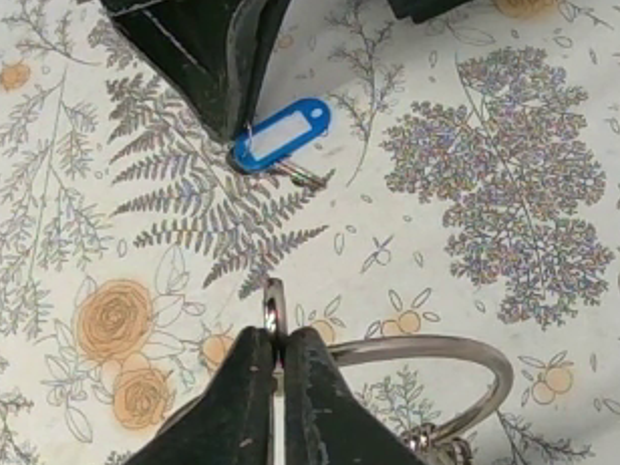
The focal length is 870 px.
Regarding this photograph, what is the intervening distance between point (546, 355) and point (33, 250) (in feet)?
0.807

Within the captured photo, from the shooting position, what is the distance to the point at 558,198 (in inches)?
13.89

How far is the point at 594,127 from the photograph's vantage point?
0.362 meters

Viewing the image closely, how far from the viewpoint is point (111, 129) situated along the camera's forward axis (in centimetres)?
44.2

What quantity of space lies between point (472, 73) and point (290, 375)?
0.296 m

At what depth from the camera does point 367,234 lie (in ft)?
1.218

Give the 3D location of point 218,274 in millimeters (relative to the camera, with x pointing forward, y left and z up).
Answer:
(385, 41, -19)

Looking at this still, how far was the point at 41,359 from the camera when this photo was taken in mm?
393

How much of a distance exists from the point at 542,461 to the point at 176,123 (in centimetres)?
23.5

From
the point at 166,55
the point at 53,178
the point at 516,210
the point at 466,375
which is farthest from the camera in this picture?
the point at 53,178

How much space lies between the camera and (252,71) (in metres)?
0.380

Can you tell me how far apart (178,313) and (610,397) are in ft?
0.594

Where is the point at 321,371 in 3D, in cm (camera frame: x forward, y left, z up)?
(11.8, -0.1, -1.9)

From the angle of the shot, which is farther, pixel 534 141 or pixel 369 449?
pixel 534 141

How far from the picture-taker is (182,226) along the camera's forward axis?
0.402 metres

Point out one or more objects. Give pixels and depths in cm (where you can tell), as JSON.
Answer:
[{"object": "blue tag", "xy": [282, 135], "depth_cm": 40.7}, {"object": "keyring", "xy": [470, 353]}]

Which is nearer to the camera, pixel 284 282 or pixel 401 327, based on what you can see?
pixel 401 327

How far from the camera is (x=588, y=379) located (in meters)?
0.318
